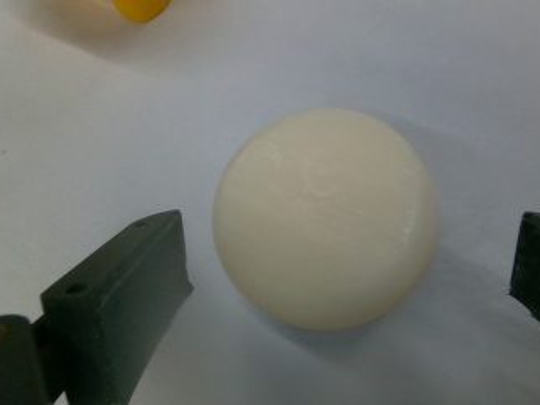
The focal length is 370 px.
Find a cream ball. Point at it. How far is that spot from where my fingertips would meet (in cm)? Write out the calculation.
Where the fingertips would meet: at (343, 230), depth ≈ 11.2 cm
Cream ball: at (324, 218), depth ≈ 10.2 cm
Ahead = object depth − fingertip depth = 10.2 − 11.2 = -1.0 cm
Right of the fingertips ≈ -0.6 cm
Down from the fingertips ≈ -0.4 cm
Total distance = √(ahead² + right² + down²) = √((-1.0)² + (-0.6)² + (-0.4)²) = 1.2 cm
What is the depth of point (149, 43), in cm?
18.0
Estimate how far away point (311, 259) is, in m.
0.100
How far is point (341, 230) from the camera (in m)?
0.101
